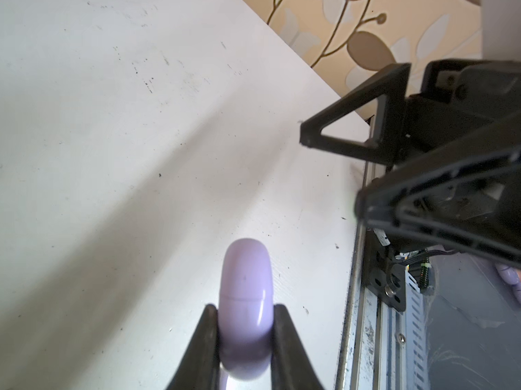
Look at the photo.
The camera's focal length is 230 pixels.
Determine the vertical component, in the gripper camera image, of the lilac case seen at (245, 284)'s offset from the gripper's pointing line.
up: 23 mm
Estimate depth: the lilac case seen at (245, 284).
81 mm
